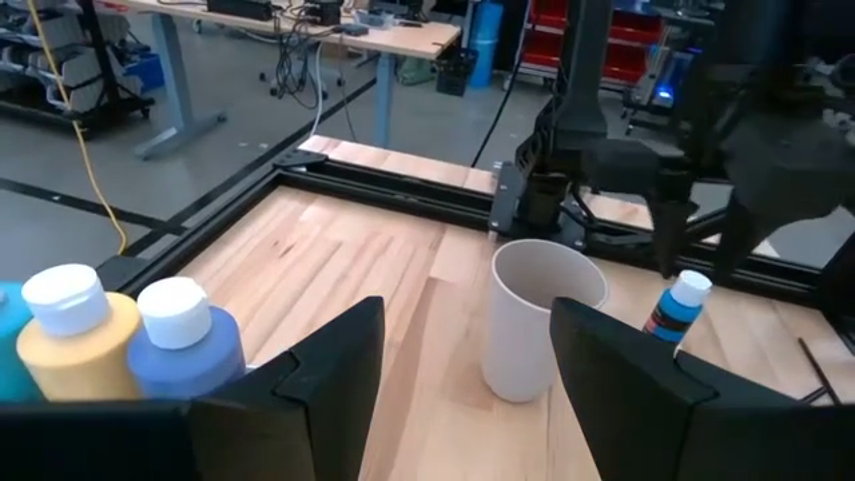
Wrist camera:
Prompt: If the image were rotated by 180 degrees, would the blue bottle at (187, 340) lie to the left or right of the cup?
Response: Right.

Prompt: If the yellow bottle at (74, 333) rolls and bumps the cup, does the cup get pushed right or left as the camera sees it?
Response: Right.

